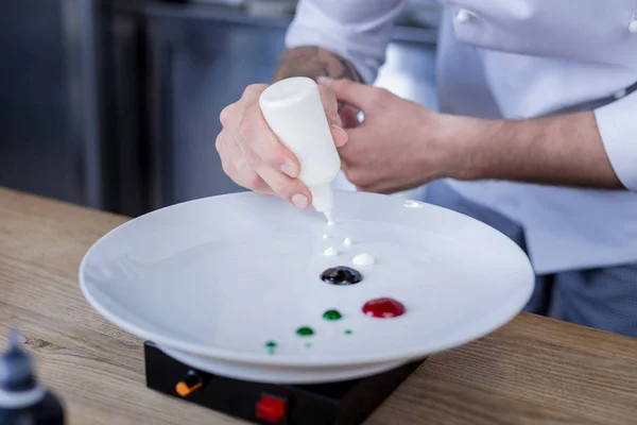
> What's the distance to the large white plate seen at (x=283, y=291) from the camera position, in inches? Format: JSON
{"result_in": 32.6}
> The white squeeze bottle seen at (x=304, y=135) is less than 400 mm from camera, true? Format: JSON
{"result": false}
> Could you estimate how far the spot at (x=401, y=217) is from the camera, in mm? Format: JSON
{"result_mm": 931}
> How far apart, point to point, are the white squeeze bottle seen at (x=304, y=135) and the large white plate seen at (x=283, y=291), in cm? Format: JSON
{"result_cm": 11.4}
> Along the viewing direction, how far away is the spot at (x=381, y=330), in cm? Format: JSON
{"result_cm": 78.1}
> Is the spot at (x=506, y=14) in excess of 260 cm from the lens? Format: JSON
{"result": false}
